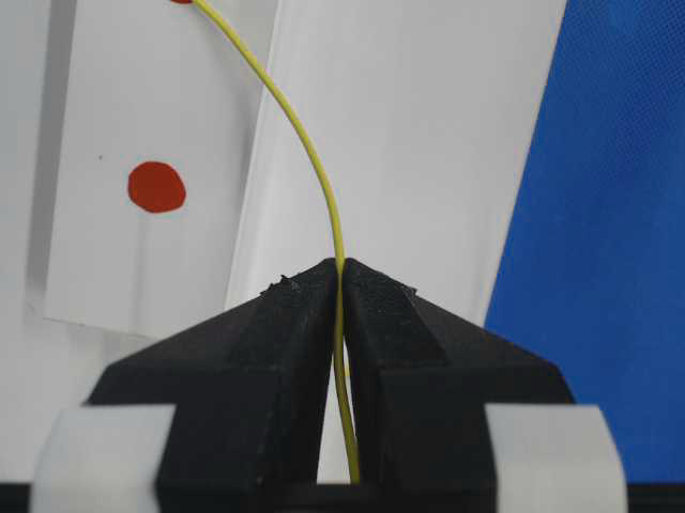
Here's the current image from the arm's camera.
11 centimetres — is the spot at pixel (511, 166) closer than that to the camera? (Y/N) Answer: N
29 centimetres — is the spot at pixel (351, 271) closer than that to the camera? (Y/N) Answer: Y
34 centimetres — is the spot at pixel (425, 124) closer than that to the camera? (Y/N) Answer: Y
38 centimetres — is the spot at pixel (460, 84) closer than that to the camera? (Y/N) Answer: Y
